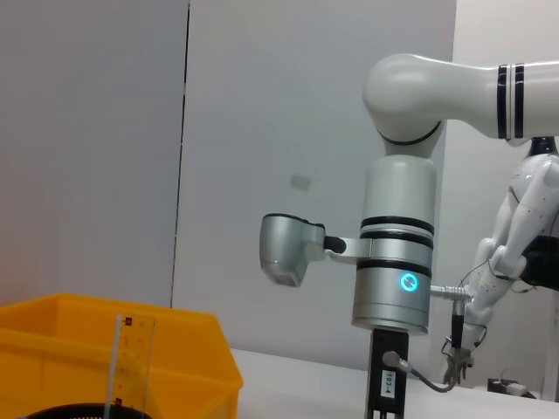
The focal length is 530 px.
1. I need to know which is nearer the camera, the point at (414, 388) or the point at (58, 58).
point at (58, 58)
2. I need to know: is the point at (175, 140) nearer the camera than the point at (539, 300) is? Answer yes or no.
Yes.
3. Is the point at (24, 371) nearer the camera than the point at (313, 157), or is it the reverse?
point at (24, 371)
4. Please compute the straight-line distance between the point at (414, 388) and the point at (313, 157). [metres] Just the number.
0.350
